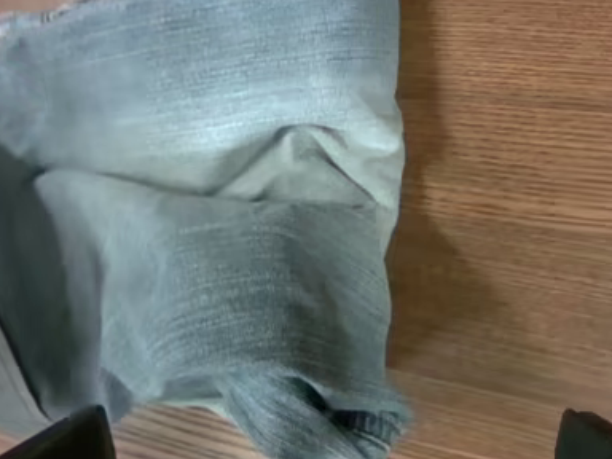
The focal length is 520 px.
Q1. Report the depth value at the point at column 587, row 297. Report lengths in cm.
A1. 22.3 centimeters

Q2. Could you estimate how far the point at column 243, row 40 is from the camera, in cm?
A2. 22.3 centimeters

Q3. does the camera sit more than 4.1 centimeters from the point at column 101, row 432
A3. Yep

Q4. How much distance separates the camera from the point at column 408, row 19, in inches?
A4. 9.3 inches

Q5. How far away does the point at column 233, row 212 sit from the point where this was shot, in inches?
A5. 8.3 inches

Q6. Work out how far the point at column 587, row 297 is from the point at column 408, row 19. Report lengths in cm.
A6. 15.0 centimeters

